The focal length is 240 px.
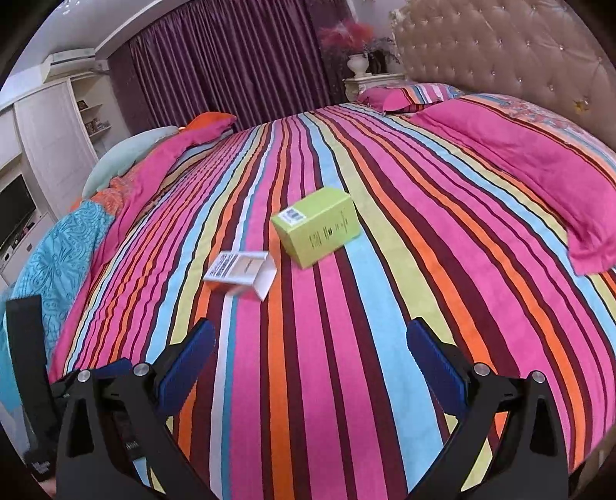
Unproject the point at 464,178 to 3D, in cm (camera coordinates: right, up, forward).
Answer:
(26.4, 12.9, 33.2)

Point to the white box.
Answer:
(241, 271)

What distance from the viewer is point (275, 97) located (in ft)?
6.941

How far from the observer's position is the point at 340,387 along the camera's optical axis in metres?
0.164

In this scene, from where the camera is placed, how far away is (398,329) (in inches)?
7.40

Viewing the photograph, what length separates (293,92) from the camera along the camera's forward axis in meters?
2.097

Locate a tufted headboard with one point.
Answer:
(501, 58)

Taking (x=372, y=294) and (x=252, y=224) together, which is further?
(x=252, y=224)

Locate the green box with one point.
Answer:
(318, 227)

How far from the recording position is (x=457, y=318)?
0.176 m

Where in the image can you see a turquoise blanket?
(66, 246)

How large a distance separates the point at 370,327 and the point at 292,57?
2665 millimetres

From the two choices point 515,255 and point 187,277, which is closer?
point 515,255

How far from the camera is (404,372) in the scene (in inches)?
6.27

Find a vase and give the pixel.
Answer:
(360, 73)

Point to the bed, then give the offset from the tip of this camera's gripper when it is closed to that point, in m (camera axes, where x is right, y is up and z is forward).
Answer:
(385, 269), offset (0.075, 0.019, 0.110)

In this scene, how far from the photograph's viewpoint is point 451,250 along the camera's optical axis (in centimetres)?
23.2

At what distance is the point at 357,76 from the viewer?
4.824 feet

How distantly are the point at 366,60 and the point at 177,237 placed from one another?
190.7 centimetres

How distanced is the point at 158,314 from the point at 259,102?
2541 mm

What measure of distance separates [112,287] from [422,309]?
0.547m

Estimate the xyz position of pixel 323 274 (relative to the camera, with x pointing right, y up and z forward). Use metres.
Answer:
(0.012, -0.023, 0.256)

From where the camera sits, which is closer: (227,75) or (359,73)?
(359,73)
